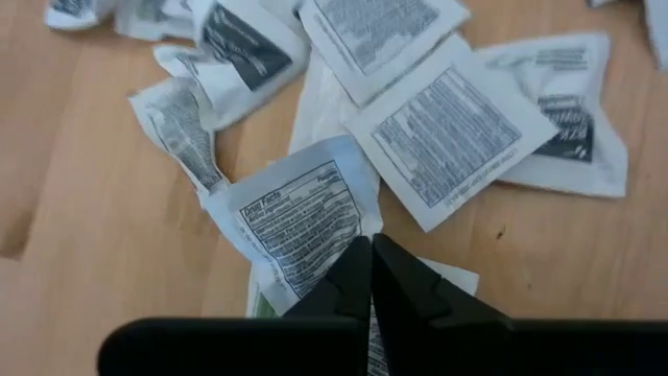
Considering only the image's vertical axis, the way the white printed packet at pixel <451, 126> lies from the small white packet at pixel <73, 15> is down.
For the small white packet at pixel <73, 15> to get to the white printed packet at pixel <451, 126>, it must be dragged across the image to the right.
